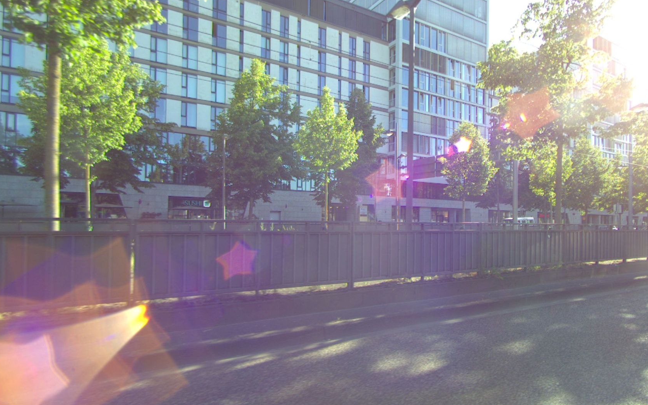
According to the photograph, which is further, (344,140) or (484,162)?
(484,162)

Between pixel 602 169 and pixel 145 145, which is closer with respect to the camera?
pixel 145 145

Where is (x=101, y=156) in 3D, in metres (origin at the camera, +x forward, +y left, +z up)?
(14.54, 8.35, 1.64)

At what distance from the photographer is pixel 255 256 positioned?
4.77 metres

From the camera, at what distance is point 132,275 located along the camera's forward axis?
182 inches

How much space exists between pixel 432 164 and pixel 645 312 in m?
28.3

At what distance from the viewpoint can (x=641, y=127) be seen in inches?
577

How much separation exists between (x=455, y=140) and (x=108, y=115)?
62.2 ft

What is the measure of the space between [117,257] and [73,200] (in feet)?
122

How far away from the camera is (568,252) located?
8.54 metres

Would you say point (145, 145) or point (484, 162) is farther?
point (145, 145)

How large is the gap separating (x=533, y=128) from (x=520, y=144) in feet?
1.80

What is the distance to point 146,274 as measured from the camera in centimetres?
425

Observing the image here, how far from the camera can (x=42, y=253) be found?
3716mm

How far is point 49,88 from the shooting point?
4.24 meters

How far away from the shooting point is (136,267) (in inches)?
165

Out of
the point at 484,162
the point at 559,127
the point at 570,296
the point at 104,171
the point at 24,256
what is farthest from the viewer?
the point at 104,171

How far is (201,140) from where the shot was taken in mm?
44904

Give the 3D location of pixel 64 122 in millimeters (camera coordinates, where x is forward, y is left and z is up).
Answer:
(13922, 9285, 2767)

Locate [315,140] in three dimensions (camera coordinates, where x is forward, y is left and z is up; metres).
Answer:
(17.75, 0.37, 2.75)

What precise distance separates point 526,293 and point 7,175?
39943 mm

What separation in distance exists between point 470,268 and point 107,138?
13316 millimetres

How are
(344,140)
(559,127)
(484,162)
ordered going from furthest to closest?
(484,162) → (344,140) → (559,127)
